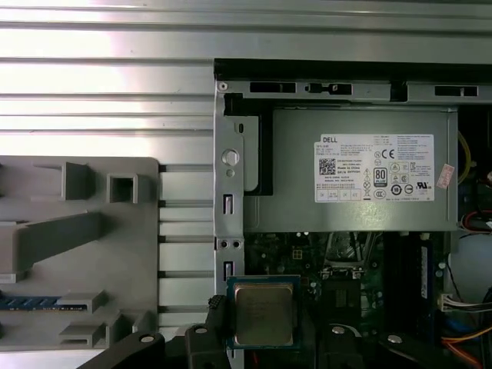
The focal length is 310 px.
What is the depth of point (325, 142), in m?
0.189
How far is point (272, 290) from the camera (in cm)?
15.1
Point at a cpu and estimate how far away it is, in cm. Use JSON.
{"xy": [264, 314], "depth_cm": 15.1}
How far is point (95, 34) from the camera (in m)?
0.338
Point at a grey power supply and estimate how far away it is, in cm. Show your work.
Position in the image: (346, 168)
Edge pixels: (350, 108), (351, 229)
Span in the image = √((351 − 350)² + (229 − 108)²) = 121 px
True span ≈ 7.6 cm
Distance = focal length × true span / span in the image = 310 × 7.6 / 121 = 19.5 cm
